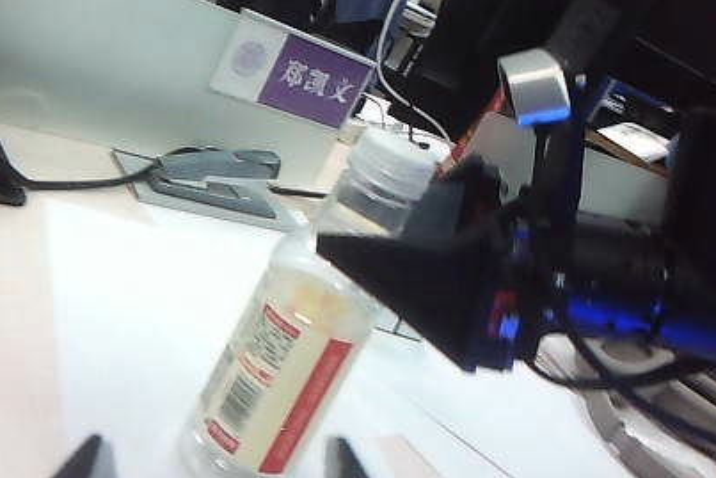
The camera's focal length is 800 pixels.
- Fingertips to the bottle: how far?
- The distance separating the bottle from the fingertips is 29.0 cm.
